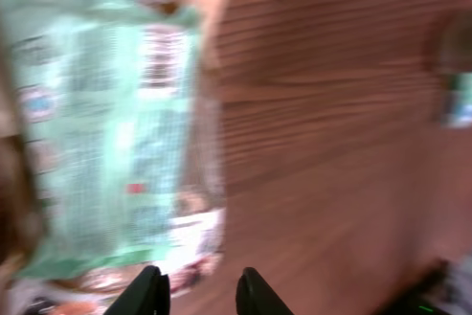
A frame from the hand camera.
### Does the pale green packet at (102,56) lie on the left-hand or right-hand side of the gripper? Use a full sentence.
From the hand's current position, the pale green packet at (102,56) is to the left.

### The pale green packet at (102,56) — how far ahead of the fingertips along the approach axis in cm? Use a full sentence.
The forward offset of the pale green packet at (102,56) from the gripper's fingertips along the approach axis is 5.5 cm.

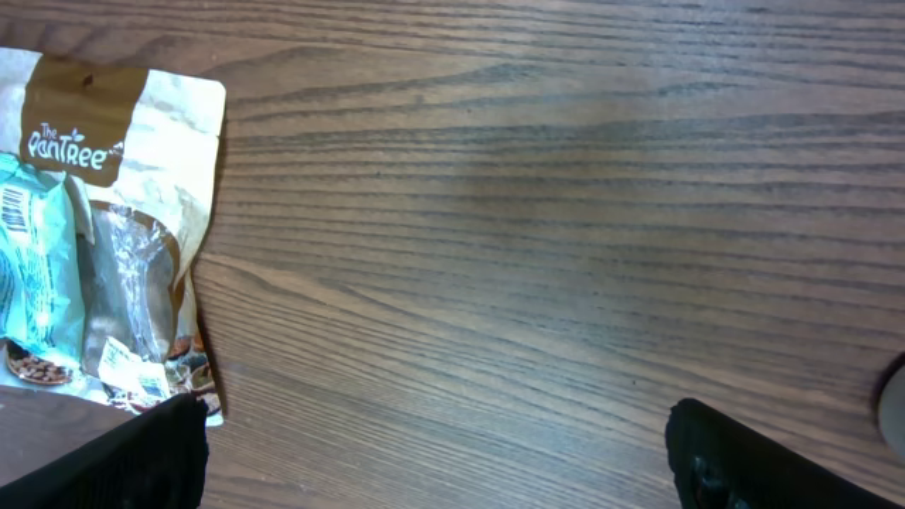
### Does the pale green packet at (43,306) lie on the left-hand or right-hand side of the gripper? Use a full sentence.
From the hand's current position, the pale green packet at (43,306) is to the left.

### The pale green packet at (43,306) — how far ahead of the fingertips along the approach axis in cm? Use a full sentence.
The forward offset of the pale green packet at (43,306) from the gripper's fingertips along the approach axis is 15.6 cm.

